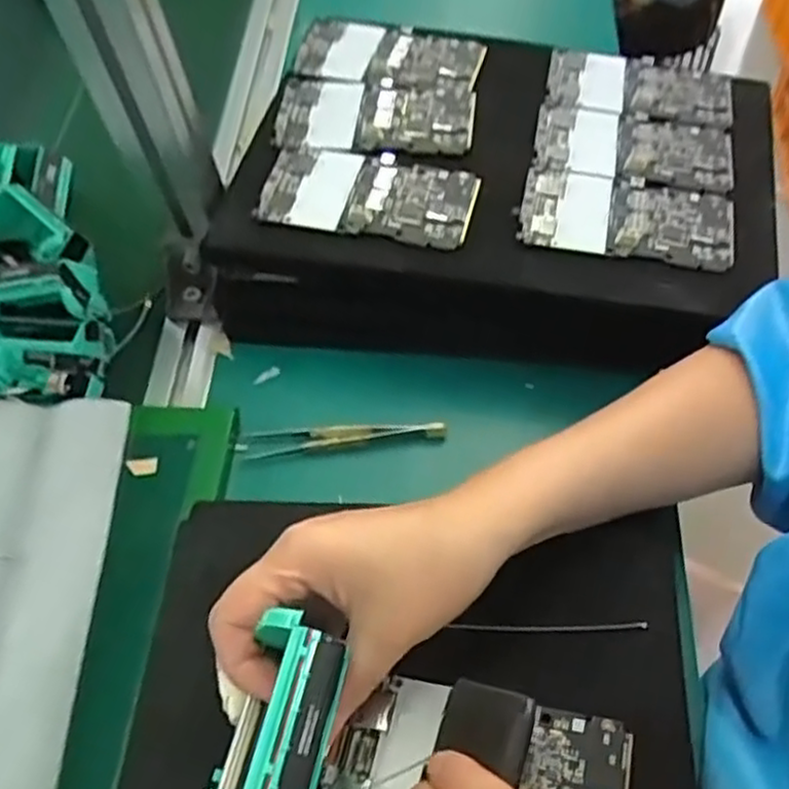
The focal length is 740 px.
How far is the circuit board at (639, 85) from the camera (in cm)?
54.2
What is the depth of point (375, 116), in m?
0.51
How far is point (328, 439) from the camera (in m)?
0.46
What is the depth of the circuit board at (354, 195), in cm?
47.4
